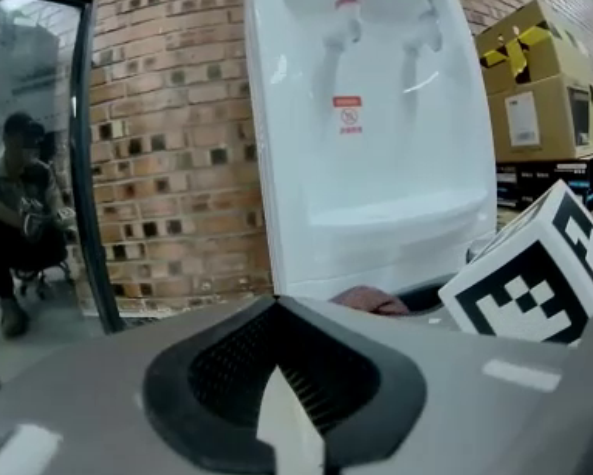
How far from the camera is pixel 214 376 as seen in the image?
72 mm

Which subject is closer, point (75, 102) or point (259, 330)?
point (259, 330)

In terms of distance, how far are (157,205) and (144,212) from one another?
0.04 m

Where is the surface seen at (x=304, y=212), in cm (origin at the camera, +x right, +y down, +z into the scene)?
(0.7, -2.3, 21.8)

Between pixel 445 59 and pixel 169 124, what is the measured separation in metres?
0.63

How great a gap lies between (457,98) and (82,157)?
693 millimetres

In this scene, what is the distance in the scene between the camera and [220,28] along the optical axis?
0.46 m

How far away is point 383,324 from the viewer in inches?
3.48

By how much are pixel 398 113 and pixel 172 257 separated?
64.1 cm

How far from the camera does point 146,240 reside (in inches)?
23.39

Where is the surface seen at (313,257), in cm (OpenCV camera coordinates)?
(1.6, 2.0, 23.0)

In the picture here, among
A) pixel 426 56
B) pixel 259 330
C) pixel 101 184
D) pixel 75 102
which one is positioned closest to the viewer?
pixel 259 330

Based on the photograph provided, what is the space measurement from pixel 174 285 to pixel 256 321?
652mm

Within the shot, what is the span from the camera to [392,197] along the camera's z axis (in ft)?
0.87

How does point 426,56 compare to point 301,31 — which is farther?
point 426,56

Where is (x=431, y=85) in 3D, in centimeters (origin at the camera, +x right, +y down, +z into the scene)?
(18.2, -18.5, 24.1)

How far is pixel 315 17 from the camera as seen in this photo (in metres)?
0.19

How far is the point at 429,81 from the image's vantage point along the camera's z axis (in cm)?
23.9

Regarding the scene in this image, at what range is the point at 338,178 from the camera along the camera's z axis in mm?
245

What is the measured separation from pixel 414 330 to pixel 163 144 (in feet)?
2.17

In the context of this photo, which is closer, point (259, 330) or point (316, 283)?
point (259, 330)

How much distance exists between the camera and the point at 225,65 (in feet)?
1.63

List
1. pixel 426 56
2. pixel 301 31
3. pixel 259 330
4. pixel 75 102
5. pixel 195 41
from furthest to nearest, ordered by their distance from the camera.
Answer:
pixel 195 41 → pixel 75 102 → pixel 426 56 → pixel 301 31 → pixel 259 330
